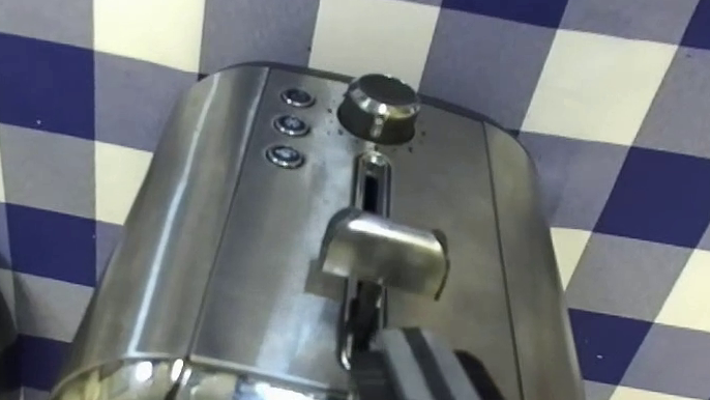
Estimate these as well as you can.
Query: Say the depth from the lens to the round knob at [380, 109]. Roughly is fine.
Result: 24 cm.
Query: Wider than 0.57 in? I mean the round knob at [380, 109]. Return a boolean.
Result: True
